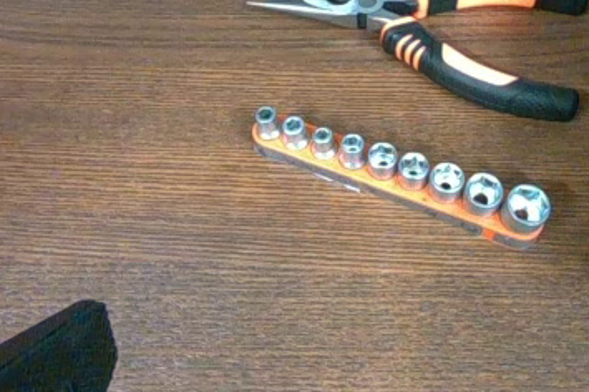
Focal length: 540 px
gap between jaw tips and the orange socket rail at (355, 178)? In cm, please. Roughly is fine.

It measures 12 centimeters.

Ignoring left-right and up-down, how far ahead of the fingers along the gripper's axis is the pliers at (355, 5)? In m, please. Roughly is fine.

I'd say 0.19 meters.

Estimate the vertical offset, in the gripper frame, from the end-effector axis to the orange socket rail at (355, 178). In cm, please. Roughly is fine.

Move 4 centimeters down.

